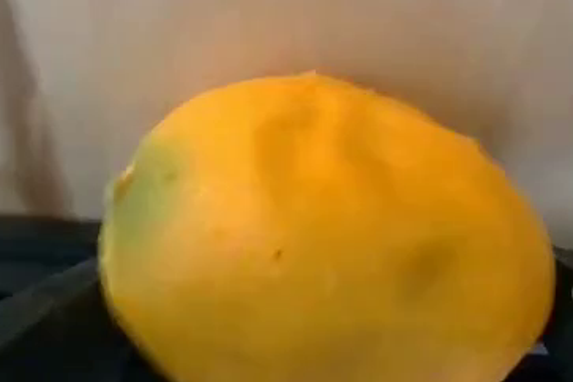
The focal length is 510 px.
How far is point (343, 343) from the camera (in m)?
0.08
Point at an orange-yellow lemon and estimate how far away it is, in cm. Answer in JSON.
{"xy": [322, 248], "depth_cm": 7.2}
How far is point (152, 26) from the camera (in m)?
0.09
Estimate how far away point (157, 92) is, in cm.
9.9
